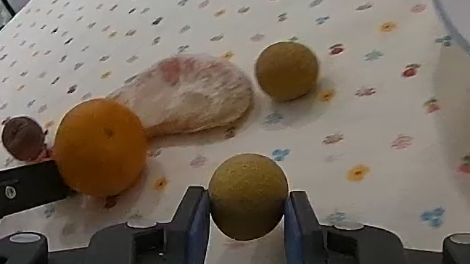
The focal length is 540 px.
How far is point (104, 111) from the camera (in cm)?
22.4
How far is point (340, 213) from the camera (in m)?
0.172
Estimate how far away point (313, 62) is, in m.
0.226
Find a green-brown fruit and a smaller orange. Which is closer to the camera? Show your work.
Green-brown fruit: at (249, 186), depth ≈ 13.1 cm
Smaller orange: at (99, 141), depth ≈ 21.6 cm
Depths: 13.1 < 21.6
Answer: green-brown fruit
